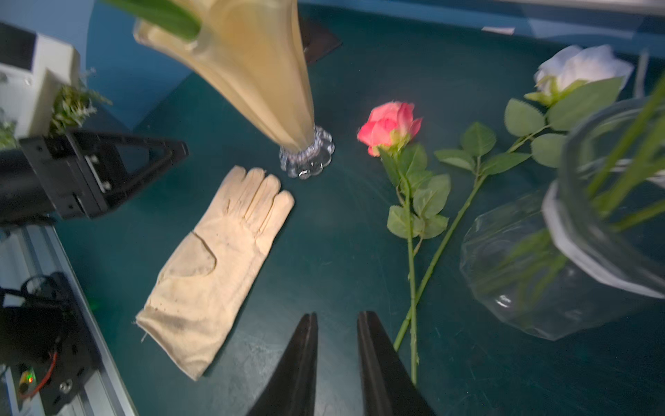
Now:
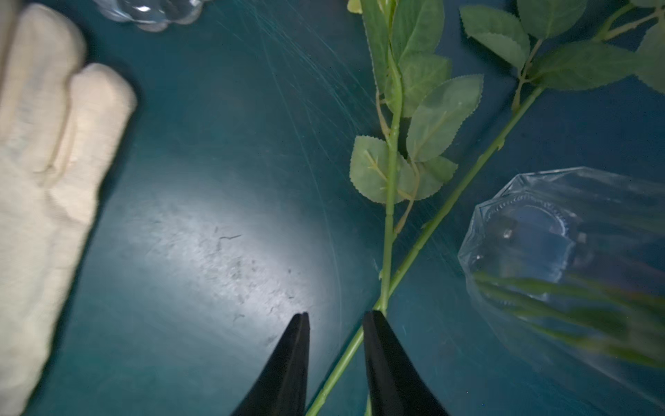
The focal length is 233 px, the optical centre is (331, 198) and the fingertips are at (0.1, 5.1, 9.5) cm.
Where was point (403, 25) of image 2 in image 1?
[405, 161]
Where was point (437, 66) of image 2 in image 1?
[426, 174]
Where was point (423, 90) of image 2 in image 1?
[419, 183]
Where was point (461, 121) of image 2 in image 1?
[445, 197]
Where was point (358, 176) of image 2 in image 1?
[391, 224]
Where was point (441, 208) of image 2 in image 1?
[442, 240]
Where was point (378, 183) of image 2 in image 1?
[401, 227]
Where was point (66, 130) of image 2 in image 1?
[268, 215]
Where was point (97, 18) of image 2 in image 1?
[286, 177]
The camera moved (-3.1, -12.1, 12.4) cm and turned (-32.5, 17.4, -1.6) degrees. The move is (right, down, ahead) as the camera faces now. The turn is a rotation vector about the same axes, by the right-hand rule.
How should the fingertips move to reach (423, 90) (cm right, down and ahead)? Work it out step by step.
In image 1: (419, 183)
Lens distortion: small
Without the rotation = (419, 183) rotated by (32.5, -17.4, 1.6) degrees = (356, 36)
Disparity in x = 356 - 423 = -67 px
Pixels from centre = 356 - 331 = 25 px
Depth = (focal length * move right - pixels from centre * move ahead) / disparity = (233 * (-3.1) - 25 * 12.4) / (-67) = (-722.3 - 310) / (-67) = -1032.3 / (-67) = 15.4 cm
Right of the camera ~ 6.1 cm
Down from the camera ~ -6.6 cm
From the fingertips = (right, down, depth) - fingertips = (6.1, -6.6, 15.4) - (0.1, 5.1, 9.5) = (6.0, -11.7, 5.9) cm
Would closing now pinch that exact spot? no
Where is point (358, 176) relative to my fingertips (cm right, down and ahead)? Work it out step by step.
In image 1: (391, 224)
Lens distortion: small
Without the rotation = (391, 224) rotated by (32.5, -17.4, 1.6) degrees = (321, 85)
Disparity in y = 85 - 176 = -91 px
Pixels from centre = 85 - 198 = -113 px
Depth = (focal length * move down - pixels from centre * move ahead) / disparity = (233 * (-12.1) - (-113) * 12.4) / (-91) = (-2819.3 - (-1401.2)) / (-91) = -1418.1 / (-91) = 15.6 cm
Right of the camera ~ 1.8 cm
Down from the camera ~ -1.3 cm
From the fingertips = (right, down, depth) - fingertips = (1.8, -1.3, 15.6) - (0.1, 5.1, 9.5) = (1.7, -6.4, 6.1) cm
Would closing now pinch that exact spot? no
